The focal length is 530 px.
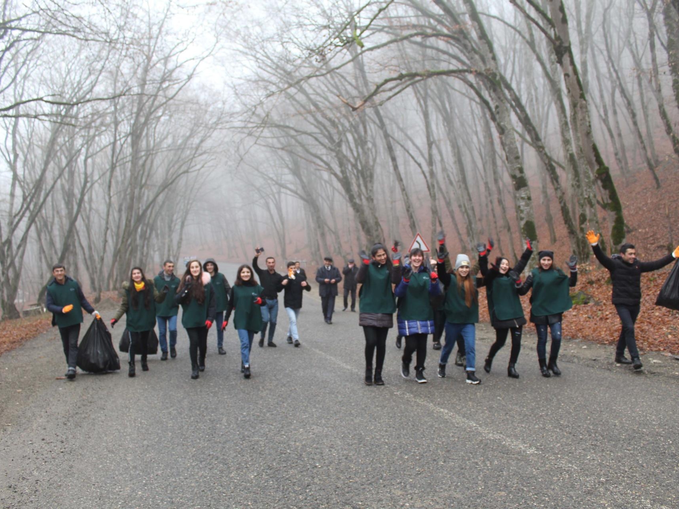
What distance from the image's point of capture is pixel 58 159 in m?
27.4

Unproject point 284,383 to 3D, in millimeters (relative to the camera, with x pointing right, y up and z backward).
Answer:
(-763, -1786, -7412)

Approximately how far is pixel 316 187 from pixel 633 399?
36.2 metres

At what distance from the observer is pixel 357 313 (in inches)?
663

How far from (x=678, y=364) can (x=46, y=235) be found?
116 ft

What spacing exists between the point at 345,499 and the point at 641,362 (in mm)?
5340

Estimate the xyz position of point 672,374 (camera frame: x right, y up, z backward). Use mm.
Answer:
(4160, -1505, -6618)

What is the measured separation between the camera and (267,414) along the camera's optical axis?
5913 mm

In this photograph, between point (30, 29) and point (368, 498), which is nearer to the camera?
point (368, 498)

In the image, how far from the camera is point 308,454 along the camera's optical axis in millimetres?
4642

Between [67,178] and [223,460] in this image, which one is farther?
[67,178]

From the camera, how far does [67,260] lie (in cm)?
2992

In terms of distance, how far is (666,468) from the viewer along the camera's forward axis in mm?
3882

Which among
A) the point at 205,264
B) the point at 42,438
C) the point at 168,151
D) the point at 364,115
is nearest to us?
the point at 42,438

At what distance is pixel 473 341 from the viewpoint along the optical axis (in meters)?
6.99

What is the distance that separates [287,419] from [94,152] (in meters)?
27.4

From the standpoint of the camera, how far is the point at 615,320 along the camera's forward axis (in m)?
10.2

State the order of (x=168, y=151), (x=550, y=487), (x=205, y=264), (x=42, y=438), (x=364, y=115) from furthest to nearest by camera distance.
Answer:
(x=168, y=151)
(x=364, y=115)
(x=205, y=264)
(x=42, y=438)
(x=550, y=487)

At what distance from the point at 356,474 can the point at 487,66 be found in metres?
11.6

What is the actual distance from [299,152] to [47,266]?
56.5 feet

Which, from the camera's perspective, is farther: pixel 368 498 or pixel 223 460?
pixel 223 460

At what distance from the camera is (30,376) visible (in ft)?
30.1

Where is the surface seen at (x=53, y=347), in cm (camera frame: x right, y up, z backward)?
(-669, -217, -1263)
